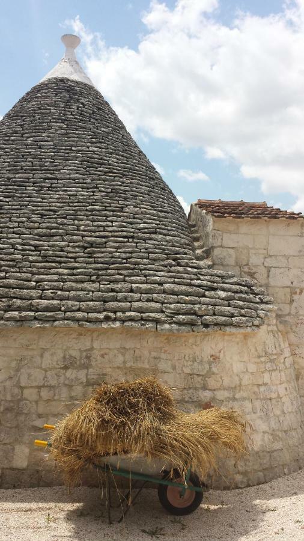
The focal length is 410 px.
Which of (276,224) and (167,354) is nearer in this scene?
(167,354)

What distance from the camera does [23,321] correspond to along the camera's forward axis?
5.32 metres

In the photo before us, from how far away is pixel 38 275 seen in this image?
589cm

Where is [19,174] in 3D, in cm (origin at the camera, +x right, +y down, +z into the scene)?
(-246, -178, 760)

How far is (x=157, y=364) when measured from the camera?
544 centimetres

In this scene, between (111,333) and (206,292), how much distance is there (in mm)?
1508

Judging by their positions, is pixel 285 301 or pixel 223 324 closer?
pixel 223 324

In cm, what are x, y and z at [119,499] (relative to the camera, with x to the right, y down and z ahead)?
(-40, 276, 494)

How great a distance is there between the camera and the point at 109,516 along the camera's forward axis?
4336 millimetres

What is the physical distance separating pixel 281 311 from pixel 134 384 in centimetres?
376

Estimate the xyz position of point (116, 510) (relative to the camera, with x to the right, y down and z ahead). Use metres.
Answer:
(-0.40, 2.72, 4.64)

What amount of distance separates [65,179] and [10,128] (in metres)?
2.21

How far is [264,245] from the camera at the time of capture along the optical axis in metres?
7.41

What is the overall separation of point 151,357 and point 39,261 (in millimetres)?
2194

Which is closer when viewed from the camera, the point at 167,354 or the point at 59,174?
the point at 167,354

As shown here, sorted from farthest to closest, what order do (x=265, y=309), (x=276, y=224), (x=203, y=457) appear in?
(x=276, y=224) → (x=265, y=309) → (x=203, y=457)

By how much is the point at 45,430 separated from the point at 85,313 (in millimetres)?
1561

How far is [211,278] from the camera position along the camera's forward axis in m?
6.23

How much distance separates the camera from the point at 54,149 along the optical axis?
805 cm

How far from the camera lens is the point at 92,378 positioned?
5332 mm

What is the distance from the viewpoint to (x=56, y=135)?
8.33 metres

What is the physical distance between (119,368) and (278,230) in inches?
157

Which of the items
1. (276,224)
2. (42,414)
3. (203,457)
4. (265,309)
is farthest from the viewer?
(276,224)
